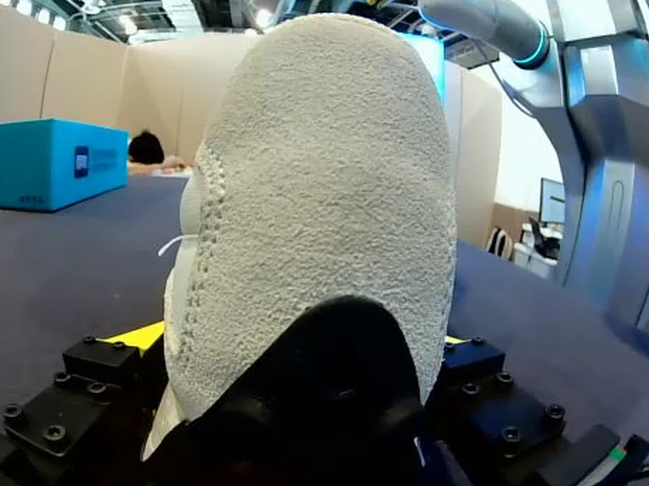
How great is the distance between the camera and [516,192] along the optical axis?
249.9 centimetres

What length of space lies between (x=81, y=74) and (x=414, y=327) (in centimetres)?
286.8

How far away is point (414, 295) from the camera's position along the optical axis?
0.068m

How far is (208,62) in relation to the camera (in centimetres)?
199.5

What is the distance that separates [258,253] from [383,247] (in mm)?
27

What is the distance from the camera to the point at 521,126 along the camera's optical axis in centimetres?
242.2

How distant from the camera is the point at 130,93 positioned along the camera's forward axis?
201.2 centimetres

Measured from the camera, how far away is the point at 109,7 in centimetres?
273.2

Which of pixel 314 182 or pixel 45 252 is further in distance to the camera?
pixel 45 252

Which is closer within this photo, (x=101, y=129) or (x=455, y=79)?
(x=101, y=129)

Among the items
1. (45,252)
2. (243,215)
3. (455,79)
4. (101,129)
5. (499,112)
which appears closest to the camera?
(243,215)

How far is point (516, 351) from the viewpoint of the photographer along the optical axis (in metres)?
0.157

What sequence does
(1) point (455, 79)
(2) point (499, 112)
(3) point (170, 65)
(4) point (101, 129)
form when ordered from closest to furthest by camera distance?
1. (4) point (101, 129)
2. (3) point (170, 65)
3. (1) point (455, 79)
4. (2) point (499, 112)

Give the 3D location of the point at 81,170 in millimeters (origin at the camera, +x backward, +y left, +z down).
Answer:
(-377, 415, -116)

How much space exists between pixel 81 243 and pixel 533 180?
10.224 feet

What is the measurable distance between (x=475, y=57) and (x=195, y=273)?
162.97 inches

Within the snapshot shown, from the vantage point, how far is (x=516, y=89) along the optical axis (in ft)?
1.669

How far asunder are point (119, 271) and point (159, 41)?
2.805 metres

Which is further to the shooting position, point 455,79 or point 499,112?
point 499,112

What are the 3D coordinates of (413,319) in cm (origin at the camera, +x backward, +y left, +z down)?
(-6.8, -2.1, 1.9)

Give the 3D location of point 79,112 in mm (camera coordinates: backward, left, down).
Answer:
(-1690, 2022, -1057)

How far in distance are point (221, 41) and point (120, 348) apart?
8.663 ft

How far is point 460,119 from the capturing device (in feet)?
7.634
